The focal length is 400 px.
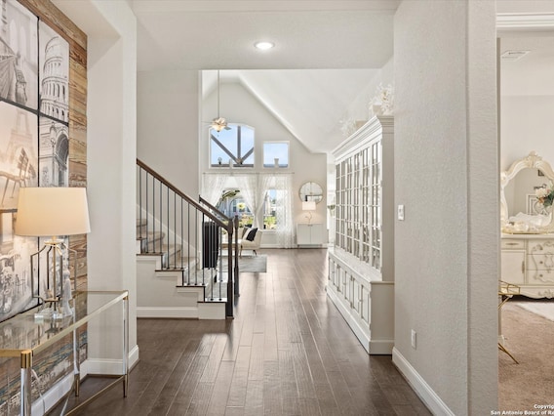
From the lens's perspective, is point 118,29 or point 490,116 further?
point 118,29

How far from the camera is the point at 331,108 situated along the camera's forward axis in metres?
7.94

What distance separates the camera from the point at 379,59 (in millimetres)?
4419

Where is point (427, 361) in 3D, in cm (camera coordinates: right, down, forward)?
(99, 101, 270)

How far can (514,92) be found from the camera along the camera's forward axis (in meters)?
5.79

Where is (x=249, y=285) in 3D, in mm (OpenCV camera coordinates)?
(-468, 1297, 6761)

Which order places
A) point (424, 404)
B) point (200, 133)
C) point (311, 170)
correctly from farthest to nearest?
point (311, 170) → point (200, 133) → point (424, 404)

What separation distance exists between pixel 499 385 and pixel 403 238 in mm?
1251

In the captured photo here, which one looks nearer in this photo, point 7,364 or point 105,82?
point 7,364

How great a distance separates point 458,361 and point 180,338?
2.69 m

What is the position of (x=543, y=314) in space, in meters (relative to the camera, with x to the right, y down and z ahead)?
(3.23, 1.30, 5.03)

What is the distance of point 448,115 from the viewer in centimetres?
238

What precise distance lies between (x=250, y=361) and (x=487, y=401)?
1.85m

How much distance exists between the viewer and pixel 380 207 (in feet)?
12.3

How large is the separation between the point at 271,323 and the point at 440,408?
7.65 ft

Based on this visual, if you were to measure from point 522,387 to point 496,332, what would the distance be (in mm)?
1255

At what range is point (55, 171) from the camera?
8.80 feet

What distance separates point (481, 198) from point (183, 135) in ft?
16.8

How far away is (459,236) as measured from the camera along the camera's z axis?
2228 mm

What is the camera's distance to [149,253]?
478cm

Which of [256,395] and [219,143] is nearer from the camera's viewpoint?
[256,395]

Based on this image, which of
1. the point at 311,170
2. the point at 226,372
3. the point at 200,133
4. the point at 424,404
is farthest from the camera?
the point at 311,170

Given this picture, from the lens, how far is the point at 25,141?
235 centimetres
